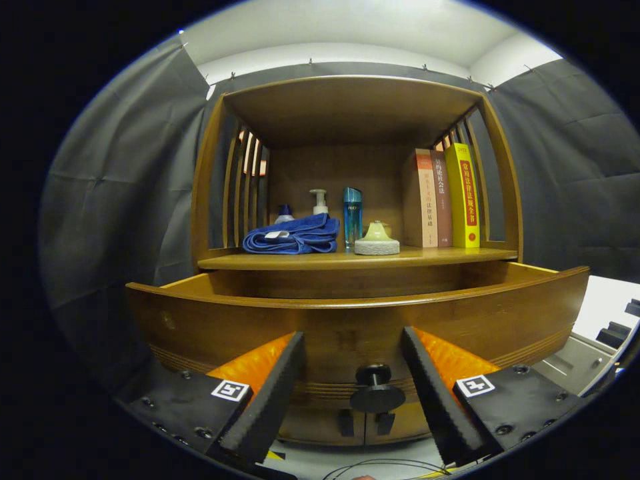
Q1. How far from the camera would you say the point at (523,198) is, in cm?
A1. It's 89.0 centimetres away.

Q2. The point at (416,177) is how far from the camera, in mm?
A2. I'd estimate 512 millimetres.

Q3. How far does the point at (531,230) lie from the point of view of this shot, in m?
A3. About 0.867 metres from the camera.

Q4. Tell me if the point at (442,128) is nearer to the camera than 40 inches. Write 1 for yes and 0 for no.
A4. 1

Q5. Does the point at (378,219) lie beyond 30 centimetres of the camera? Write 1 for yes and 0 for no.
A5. 1

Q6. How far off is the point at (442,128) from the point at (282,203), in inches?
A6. 23.4 inches or so.

